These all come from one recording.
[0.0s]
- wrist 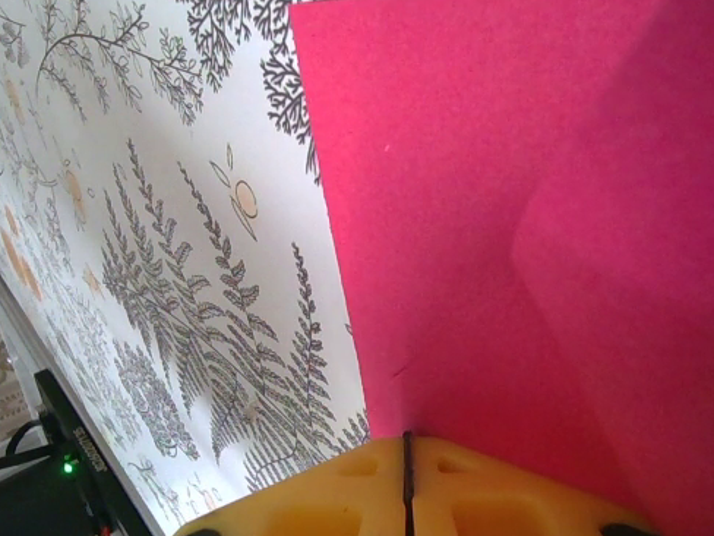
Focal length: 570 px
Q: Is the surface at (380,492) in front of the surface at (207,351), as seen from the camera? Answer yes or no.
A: yes
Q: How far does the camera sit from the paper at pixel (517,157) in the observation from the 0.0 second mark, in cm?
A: approx. 5.9 cm
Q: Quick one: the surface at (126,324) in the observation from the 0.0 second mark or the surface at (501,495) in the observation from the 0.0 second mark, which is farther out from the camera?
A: the surface at (126,324) in the observation from the 0.0 second mark
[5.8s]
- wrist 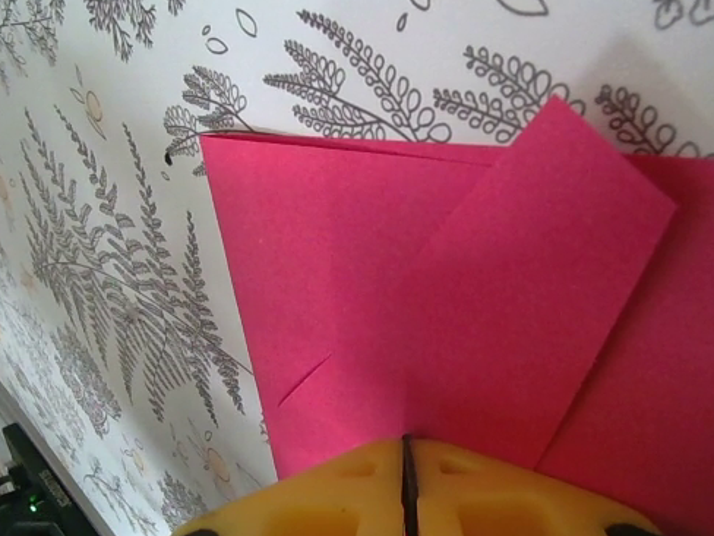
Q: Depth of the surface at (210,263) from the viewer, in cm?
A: approx. 12.5 cm
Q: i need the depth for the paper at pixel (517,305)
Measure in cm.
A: approx. 6.6 cm
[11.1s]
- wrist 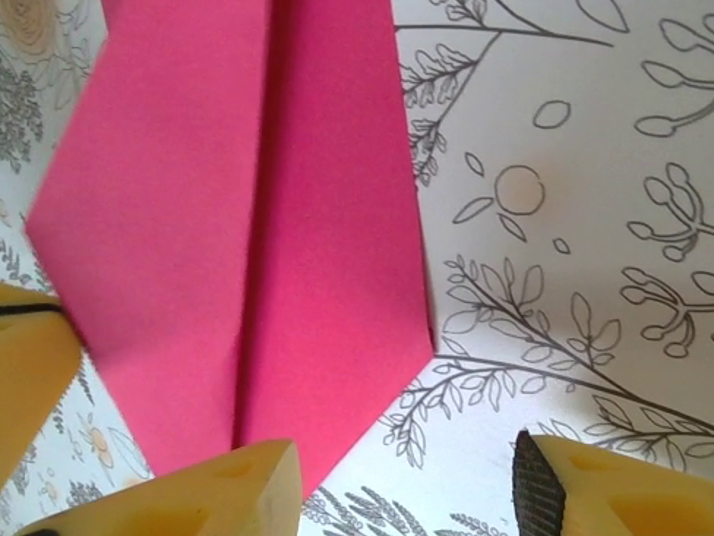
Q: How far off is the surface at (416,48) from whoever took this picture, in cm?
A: approx. 10.0 cm
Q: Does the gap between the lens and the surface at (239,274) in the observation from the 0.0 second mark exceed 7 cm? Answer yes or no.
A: yes
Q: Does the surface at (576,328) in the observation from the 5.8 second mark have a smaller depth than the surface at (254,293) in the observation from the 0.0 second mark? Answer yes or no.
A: yes
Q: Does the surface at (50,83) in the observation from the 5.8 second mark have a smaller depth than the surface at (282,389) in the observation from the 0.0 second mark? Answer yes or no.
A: no
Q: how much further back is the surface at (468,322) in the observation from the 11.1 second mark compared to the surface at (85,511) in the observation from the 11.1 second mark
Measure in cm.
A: approx. 3.9 cm
